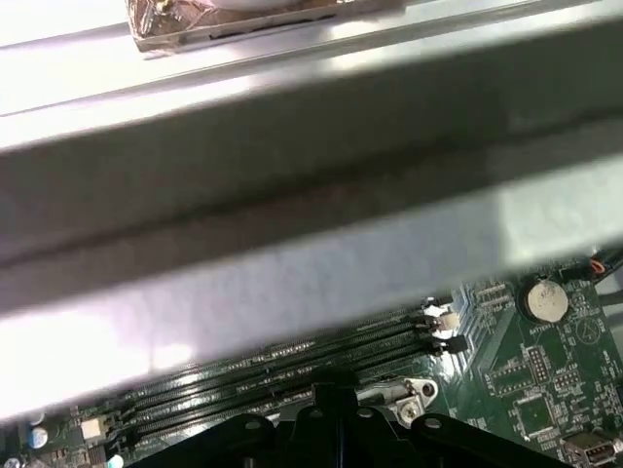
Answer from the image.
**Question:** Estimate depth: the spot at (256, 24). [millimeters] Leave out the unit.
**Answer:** 219

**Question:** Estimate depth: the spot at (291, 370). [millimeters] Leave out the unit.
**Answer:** 172

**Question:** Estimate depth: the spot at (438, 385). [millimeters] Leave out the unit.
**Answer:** 177

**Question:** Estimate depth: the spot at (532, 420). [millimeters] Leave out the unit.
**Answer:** 178

